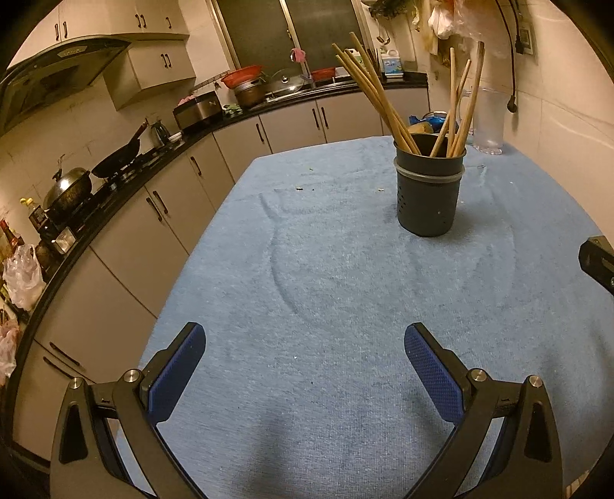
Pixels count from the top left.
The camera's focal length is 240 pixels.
**Question:** Measure the straight-line distance from point <319, 198> to point <123, 290>. Measure in mm.
**Answer:** It comes to 787 millimetres.

**Question:** is point <401, 318> behind point <218, 230> depth-wise
Answer yes or no.
**Answer:** no

**Question:** How far does the camera sit from point <123, 290>, in mm?
**Answer:** It's about 670 millimetres away.

**Question:** Need to know if point <181, 152> is further from the camera than point <208, 267>. Answer yes or no.
**Answer:** yes

